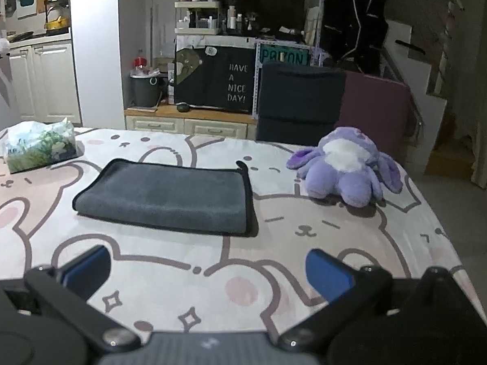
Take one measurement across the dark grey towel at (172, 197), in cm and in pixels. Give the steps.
Actual span: about 30.7 cm
Opposite edges: (78, 195), (252, 199)
Span in the image = sqrt((252 - 78)^2 + (199 - 195)^2) = 174 px
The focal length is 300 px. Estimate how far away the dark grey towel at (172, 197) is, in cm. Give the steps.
Distance = focal length * actual span / span in the image = 300 * 30.7 / 174 = 52.9 cm
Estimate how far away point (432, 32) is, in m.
1.586
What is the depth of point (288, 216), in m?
0.512
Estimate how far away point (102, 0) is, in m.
1.876
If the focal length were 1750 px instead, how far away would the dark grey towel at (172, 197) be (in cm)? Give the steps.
Distance = focal length * actual span / span in the image = 1750 * 30.7 / 174 = 308.8 cm
